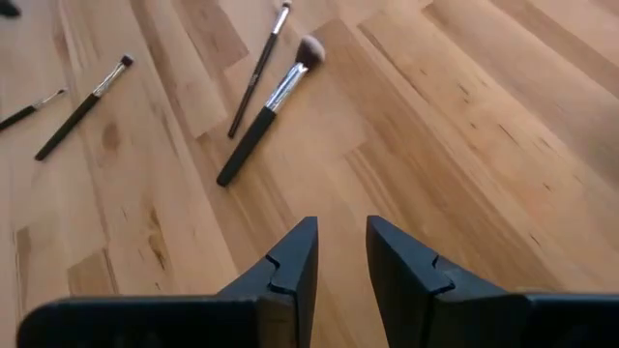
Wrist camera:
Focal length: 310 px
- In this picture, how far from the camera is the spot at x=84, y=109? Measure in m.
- Around 0.307 m.
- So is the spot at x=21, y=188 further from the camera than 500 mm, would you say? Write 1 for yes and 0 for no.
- 0
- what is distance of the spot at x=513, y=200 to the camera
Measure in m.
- I'd estimate 0.187 m.
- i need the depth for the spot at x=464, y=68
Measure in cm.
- It's about 22.4 cm away.
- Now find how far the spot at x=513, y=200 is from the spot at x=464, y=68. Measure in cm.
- 10.0 cm or so.
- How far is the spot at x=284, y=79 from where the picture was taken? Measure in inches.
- The depth is 9.9 in.
